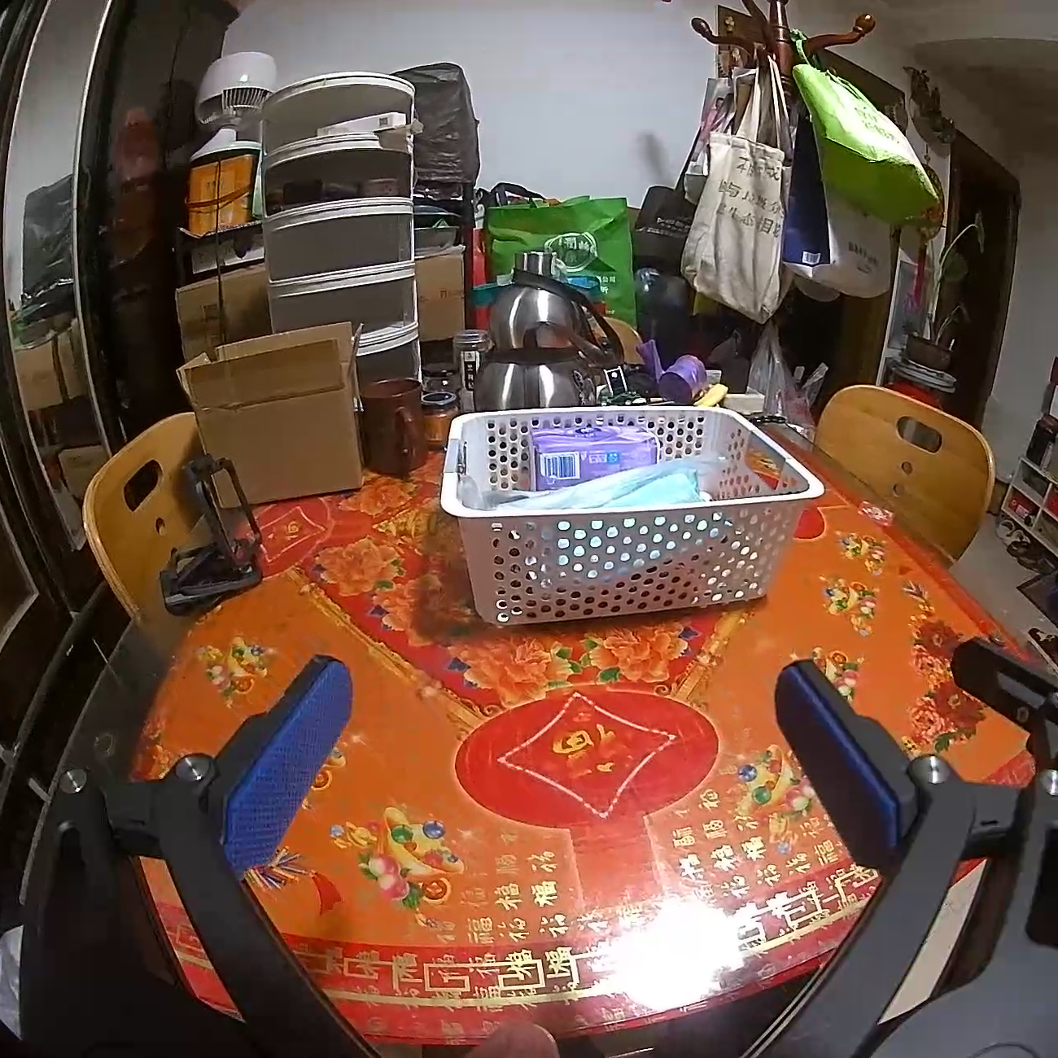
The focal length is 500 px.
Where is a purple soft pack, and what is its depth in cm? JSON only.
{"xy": [589, 461], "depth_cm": 46.5}
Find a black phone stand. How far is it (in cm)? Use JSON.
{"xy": [214, 586], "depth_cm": 40.3}
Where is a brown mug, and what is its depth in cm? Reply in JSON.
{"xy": [394, 424], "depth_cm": 61.1}
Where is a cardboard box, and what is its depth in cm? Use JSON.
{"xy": [280, 412], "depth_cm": 51.8}
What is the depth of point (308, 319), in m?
0.60
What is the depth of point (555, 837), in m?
0.26
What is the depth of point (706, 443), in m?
0.55
